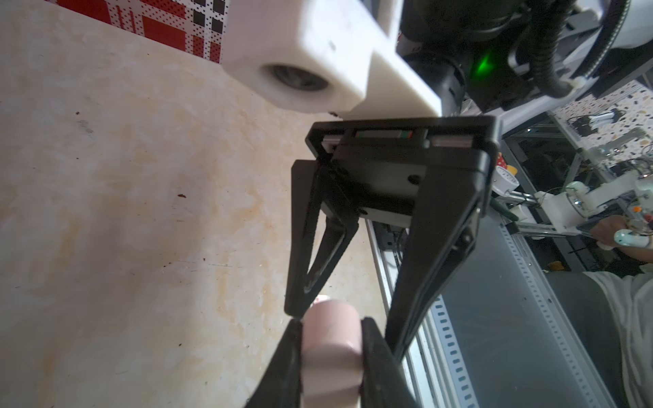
Which of these two is further from the camera: the point at <455, 378>, the point at <470, 315>?
1) the point at <470, 315>
2) the point at <455, 378>
=> 1
Which of these two is further from the camera: the point at <222, 165>, the point at <202, 322>?
1) the point at <202, 322>
2) the point at <222, 165>
=> 2
Which of these two is further from the camera: the point at <575, 208>, the point at <62, 156>?
1) the point at <62, 156>
2) the point at <575, 208>
=> 2
what depth is the point at <199, 308> at
1) 9.8 in
2) 4.7 in
3) 2.3 in
4) 20.3 in
=> 1
